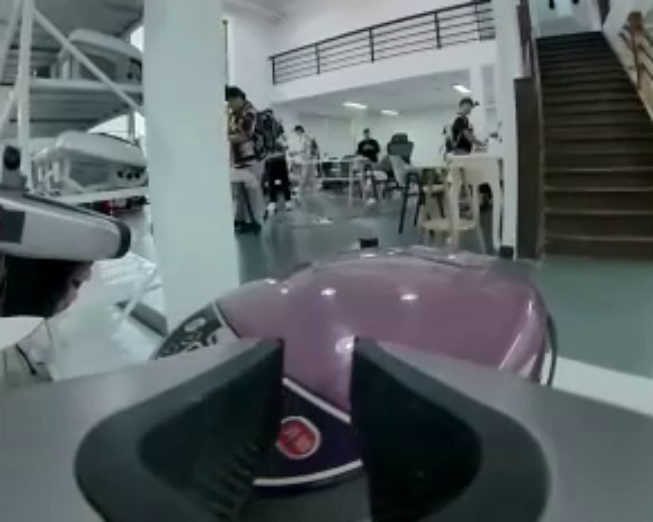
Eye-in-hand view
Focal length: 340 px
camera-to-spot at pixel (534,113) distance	2.0 m.
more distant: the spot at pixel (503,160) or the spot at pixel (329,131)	The spot at pixel (329,131).
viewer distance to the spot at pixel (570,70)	3.5 m.
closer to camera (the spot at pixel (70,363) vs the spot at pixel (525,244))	The spot at pixel (70,363).
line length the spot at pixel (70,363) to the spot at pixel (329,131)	7.2 m.
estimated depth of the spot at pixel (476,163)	2.4 m.
